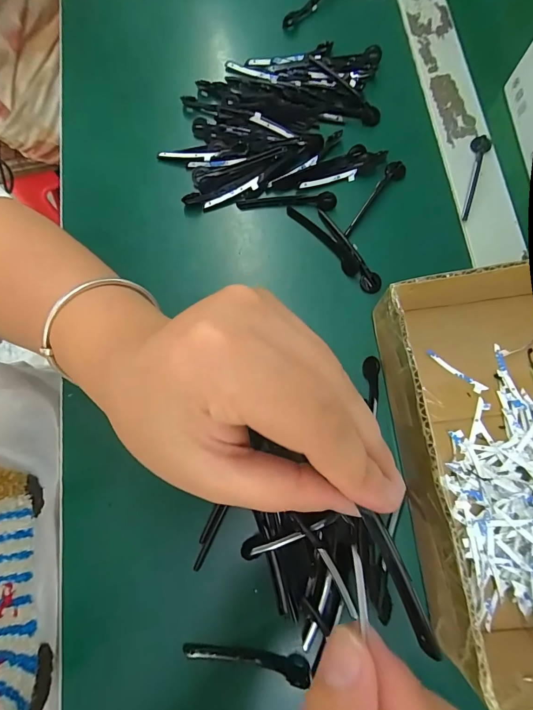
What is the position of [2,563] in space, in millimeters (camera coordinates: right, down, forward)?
(-138, 109, 190)

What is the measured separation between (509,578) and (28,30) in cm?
79.8

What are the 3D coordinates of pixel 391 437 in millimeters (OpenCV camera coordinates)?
(80, 53, 230)

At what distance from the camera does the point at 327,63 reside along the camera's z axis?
290 mm

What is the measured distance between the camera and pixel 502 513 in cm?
20.4

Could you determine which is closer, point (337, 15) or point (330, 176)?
point (330, 176)

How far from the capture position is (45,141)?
1.934ft

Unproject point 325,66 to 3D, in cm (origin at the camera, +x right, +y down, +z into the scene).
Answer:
(4.8, -23.2, 28.9)

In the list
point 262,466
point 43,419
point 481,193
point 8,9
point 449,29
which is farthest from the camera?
point 8,9

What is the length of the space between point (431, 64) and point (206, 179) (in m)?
0.21

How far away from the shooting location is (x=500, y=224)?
26.5 cm

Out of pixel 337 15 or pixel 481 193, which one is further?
pixel 337 15

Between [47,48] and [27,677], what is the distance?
2.396 ft

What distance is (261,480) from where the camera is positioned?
0.403 feet

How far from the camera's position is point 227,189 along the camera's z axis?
0.905 ft

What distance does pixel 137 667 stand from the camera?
253 millimetres

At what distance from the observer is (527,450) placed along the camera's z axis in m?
0.22

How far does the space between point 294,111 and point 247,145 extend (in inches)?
1.87

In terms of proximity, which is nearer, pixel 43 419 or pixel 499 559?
pixel 499 559

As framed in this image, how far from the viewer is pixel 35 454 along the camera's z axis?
0.22m

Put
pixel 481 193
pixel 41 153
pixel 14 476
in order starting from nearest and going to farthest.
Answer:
pixel 14 476 → pixel 481 193 → pixel 41 153

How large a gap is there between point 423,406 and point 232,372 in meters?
0.13

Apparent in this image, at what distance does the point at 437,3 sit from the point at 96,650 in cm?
58.0
